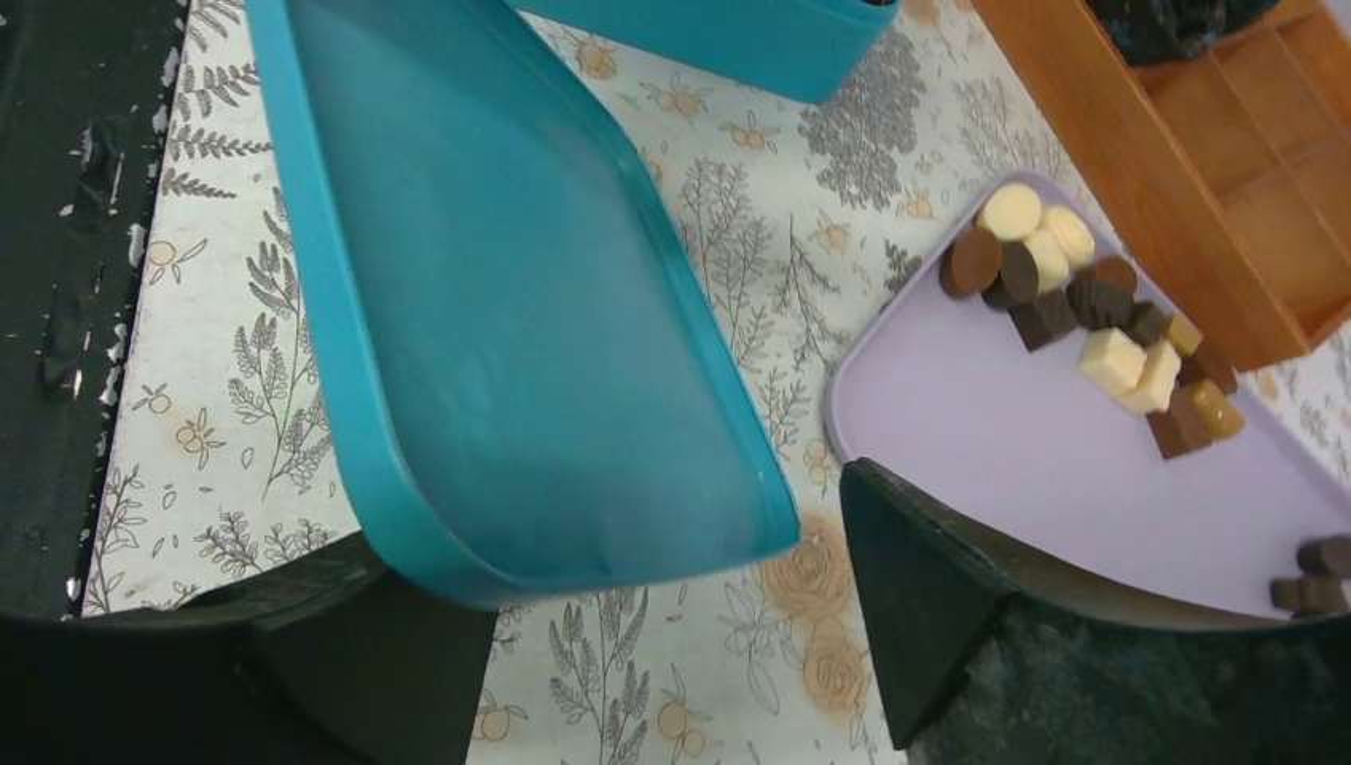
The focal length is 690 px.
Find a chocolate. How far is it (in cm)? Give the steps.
Pixel: (1044, 317)
Endpoints: (1018, 331), (1069, 309)
Apparent size = √((1069 − 1018)² + (331 − 309)²) = 56 px
Physical size ≈ 2.8 cm
Depth = focal length × physical size / apparent size = 690 × 2.8 / 56 = 34.5 cm
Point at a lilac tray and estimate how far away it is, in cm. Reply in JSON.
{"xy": [977, 415], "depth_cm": 32.0}
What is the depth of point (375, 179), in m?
0.113
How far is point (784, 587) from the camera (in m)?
0.266
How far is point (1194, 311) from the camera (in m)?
0.382
